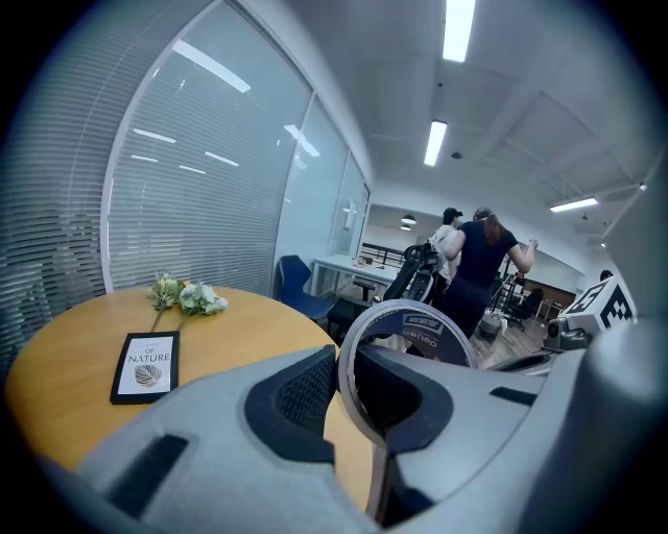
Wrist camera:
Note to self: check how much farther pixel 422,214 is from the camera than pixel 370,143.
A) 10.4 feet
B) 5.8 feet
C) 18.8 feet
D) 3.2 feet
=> D)
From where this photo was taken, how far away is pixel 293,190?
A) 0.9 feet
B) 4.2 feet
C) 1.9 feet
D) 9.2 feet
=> B)
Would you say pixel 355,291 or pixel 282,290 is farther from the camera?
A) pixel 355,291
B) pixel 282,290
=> A)
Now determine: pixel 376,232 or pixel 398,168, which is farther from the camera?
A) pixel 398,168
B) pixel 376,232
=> B)
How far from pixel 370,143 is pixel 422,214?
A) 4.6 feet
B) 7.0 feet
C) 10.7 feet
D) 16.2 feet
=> B)
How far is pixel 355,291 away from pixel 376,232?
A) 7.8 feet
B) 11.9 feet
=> A)
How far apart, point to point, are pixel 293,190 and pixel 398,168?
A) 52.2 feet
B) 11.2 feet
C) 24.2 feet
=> B)
